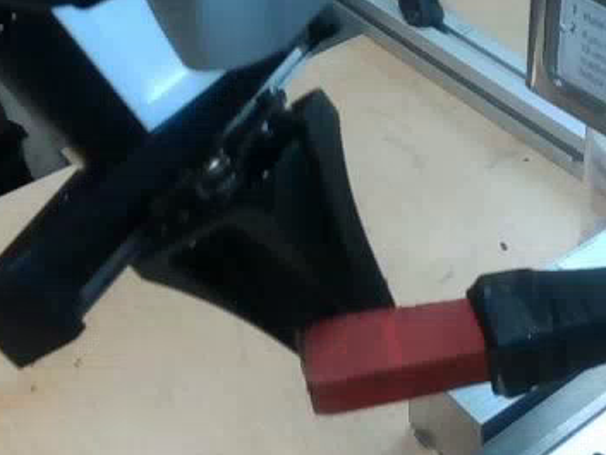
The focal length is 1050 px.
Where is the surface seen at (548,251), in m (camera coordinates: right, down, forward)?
(0.132, 0.012, 0.557)

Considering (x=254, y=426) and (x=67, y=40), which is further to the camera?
(x=254, y=426)

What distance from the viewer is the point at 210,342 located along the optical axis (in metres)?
0.54

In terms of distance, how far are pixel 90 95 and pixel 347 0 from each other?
0.51 meters

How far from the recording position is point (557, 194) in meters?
0.59

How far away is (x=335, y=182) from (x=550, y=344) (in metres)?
0.07

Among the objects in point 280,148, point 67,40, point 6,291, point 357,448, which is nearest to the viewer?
point 6,291

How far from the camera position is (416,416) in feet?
1.54

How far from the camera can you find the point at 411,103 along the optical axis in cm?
66.9

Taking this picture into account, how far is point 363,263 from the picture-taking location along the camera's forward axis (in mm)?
287

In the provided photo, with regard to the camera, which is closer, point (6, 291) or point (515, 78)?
point (6, 291)

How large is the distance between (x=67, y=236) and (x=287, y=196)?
2.29 inches

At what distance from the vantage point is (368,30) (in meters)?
0.73

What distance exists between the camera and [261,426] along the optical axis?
0.49 m

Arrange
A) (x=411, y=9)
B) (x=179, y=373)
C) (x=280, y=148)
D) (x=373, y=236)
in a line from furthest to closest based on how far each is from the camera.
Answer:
1. (x=411, y=9)
2. (x=373, y=236)
3. (x=179, y=373)
4. (x=280, y=148)

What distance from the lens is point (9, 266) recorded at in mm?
223

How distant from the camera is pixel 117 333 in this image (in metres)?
0.55

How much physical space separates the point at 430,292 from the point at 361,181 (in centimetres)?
10.0

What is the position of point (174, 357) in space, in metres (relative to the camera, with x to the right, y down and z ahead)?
(-0.065, 0.066, 0.530)

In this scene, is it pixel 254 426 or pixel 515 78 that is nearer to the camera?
pixel 254 426

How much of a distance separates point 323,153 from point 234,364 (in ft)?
0.86

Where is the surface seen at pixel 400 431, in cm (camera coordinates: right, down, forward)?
(4.5, 9.5, 48.0)

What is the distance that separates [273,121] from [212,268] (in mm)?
42
